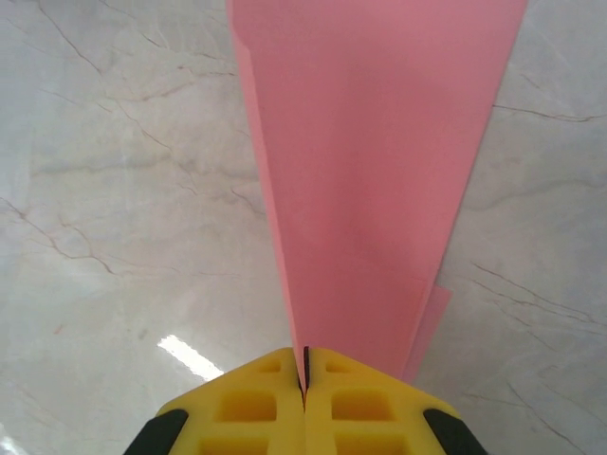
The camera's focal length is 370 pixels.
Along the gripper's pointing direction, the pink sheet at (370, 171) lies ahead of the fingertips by 4.6 centimetres.
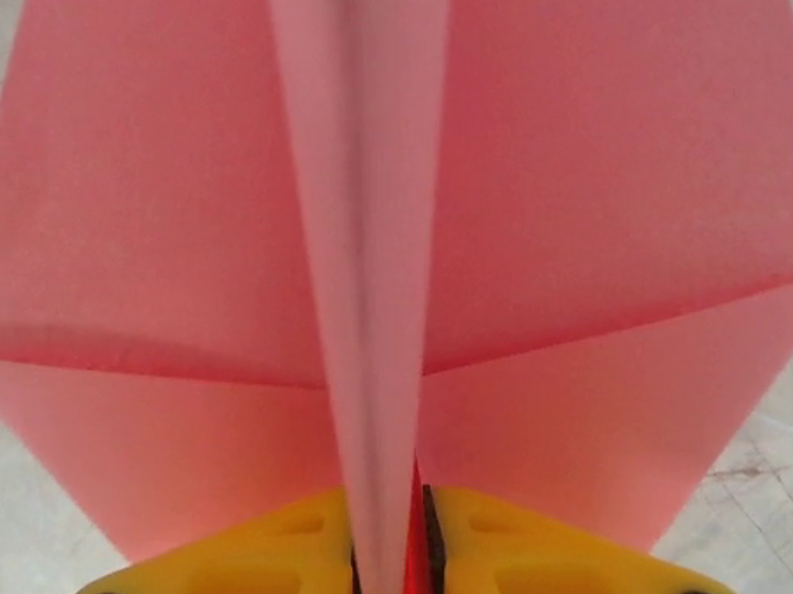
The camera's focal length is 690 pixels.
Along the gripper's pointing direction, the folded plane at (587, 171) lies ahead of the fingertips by 1.7 centimetres.
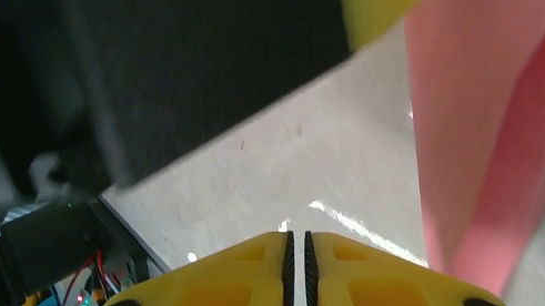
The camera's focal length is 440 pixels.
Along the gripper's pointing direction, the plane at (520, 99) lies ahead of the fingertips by 1.2 centimetres.
